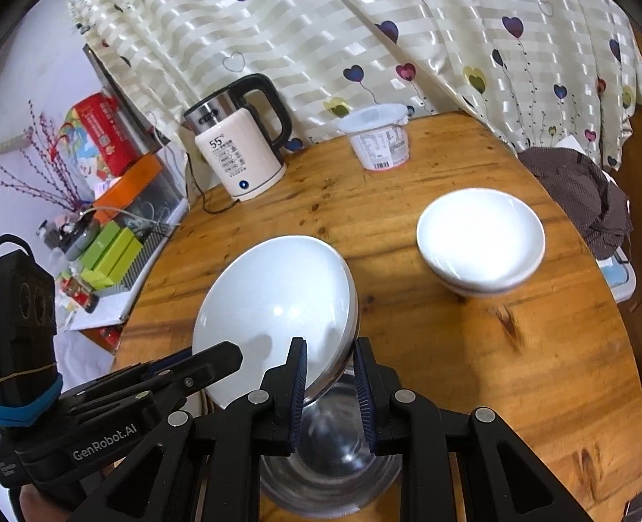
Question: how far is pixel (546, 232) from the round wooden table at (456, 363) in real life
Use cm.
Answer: Approx. 18.5 centimetres.

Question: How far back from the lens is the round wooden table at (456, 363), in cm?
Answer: Approx. 18.2 centimetres.

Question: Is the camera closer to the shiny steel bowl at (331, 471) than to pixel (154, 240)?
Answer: Yes.

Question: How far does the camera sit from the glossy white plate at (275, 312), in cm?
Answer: Approx. 18.3 centimetres.

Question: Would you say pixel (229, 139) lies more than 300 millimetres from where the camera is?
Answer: Yes.

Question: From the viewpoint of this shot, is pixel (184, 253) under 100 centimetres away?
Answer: Yes.

